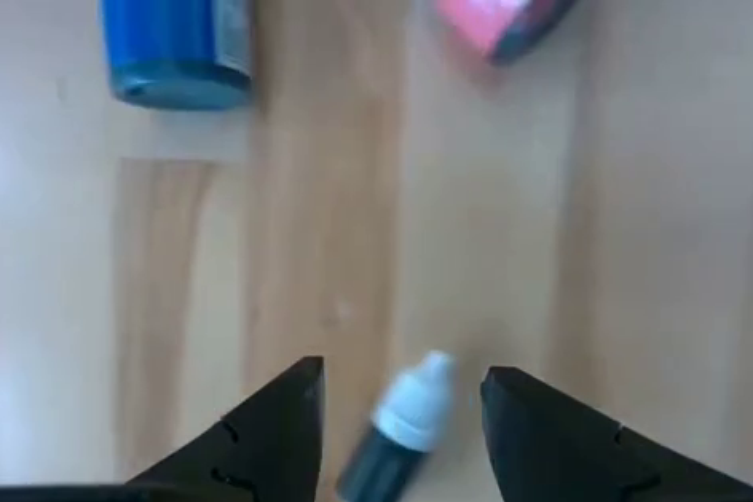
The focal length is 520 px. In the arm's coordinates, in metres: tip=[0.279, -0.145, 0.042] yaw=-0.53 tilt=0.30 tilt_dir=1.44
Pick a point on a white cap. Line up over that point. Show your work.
White cap: pixel (412, 408)
Where the gripper would land: (410, 349)
Error right in the picture ~ 0.001 m
Error up in the picture ~ -0.015 m
Picture right, in the arm's axes = (cos(yaw), sin(yaw)) = (cos(-0.53), sin(-0.53)) = (0.863, -0.506)
Picture up, in the arm's axes = (-sin(yaw), cos(yaw)) = (0.506, 0.863)
Move = error right * picture right + error up * picture up = 0.001 * (0.863, -0.506) + (-0.015) * (0.506, 0.863) = (-0.007, -0.013) m
New position = tip + move = (0.279, -0.145) + (-0.007, -0.013) = (0.272, -0.158) m
Distance to move = sqrt((-0.007)**2 + (-0.013)**2) = 0.015 m
Lined up already (within 0.02 m)? 0.015 < 0.02, so yes
